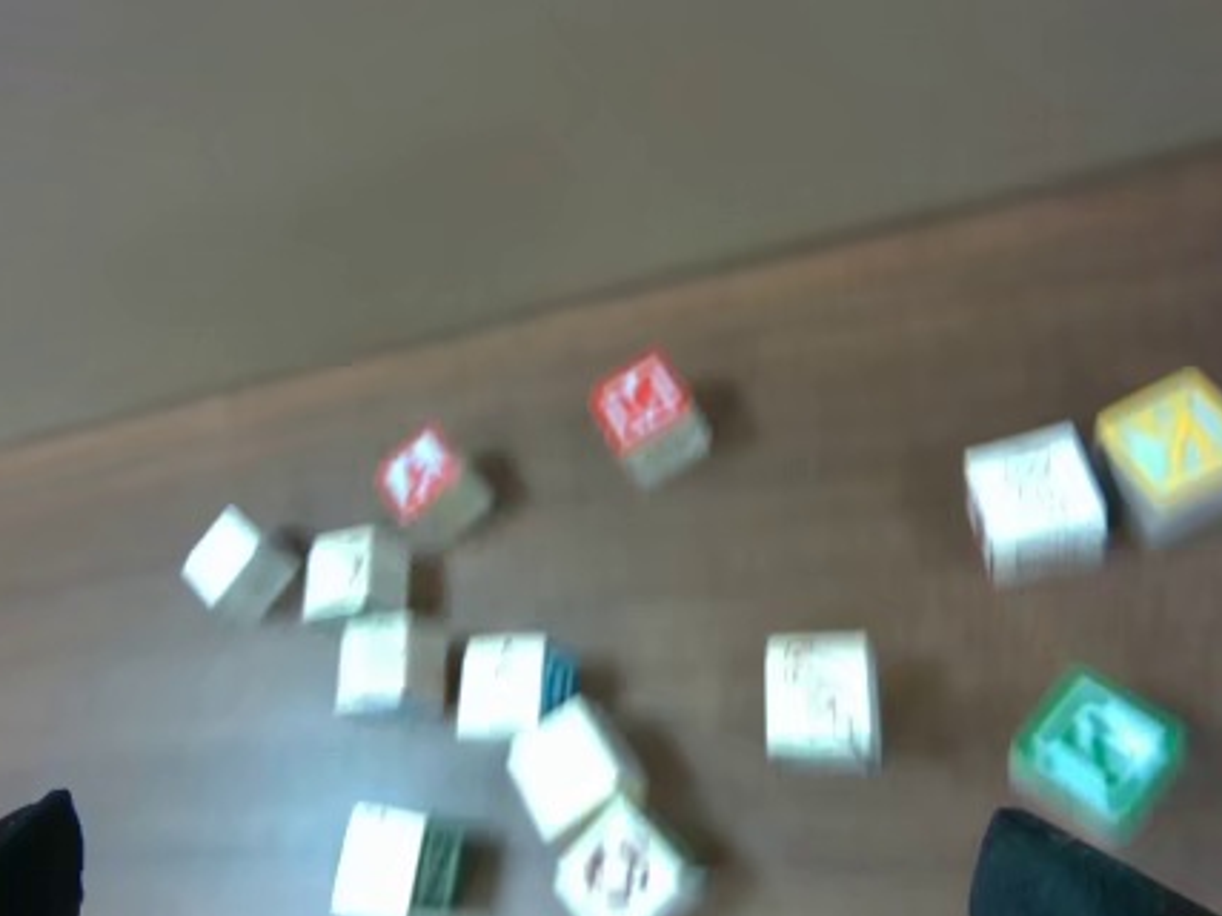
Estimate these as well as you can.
(1) Assuming x increases rightward, does the green-faced cube @ [1097, 748] have a larger x-coordinate than the image's centre pixel?
Solution: Yes
(2) If the football cube @ [519, 674] and the green-faced cube @ [1097, 748] swapped places, which one would move rightward in the picture, the green-faced cube @ [1097, 748] or the football cube @ [519, 674]?
Solution: The football cube
